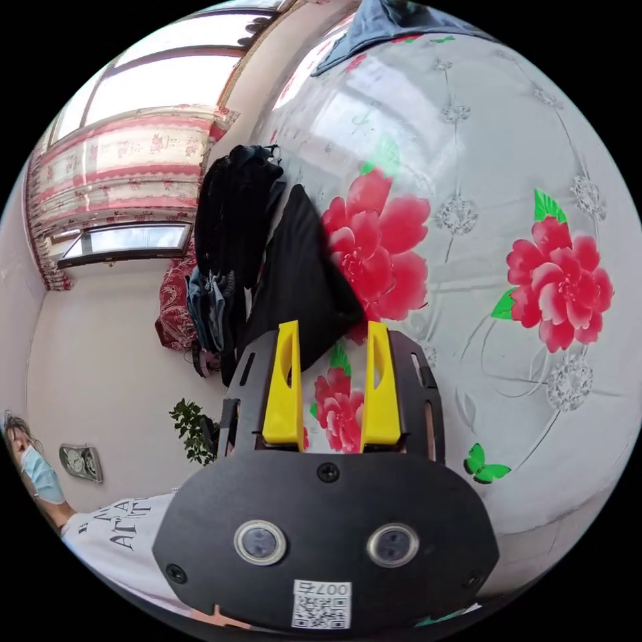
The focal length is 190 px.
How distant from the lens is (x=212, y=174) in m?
0.40

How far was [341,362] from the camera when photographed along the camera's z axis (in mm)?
280

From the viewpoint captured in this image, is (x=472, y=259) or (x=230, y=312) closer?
(x=472, y=259)

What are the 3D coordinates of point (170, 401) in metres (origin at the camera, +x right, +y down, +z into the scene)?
(-1.465, 0.720, 1.356)

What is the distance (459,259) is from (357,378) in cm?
19.1

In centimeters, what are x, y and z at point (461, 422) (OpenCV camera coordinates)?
(12.5, 8.6, 12.7)

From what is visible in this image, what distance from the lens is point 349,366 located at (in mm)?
263

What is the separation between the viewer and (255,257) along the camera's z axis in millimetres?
647

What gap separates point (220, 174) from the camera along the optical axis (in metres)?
0.40

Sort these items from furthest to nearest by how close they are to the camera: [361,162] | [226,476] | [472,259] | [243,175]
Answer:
[243,175]
[361,162]
[472,259]
[226,476]

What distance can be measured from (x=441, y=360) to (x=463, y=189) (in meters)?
0.16

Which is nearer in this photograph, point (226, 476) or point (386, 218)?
point (226, 476)

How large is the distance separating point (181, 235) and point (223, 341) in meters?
1.57

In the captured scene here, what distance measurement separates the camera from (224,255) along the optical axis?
596mm

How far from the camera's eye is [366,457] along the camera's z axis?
0.156 ft

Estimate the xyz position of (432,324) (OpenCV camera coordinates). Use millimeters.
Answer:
(104, -2, 159)

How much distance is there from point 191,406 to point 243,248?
44.68 inches

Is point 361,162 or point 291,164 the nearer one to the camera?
point 361,162

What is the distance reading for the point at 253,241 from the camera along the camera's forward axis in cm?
59.3

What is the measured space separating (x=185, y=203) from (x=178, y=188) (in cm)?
20.4

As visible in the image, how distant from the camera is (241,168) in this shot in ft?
1.36

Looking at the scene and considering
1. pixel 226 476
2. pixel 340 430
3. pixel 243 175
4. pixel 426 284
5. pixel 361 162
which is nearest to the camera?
pixel 226 476

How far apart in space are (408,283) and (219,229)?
624 mm
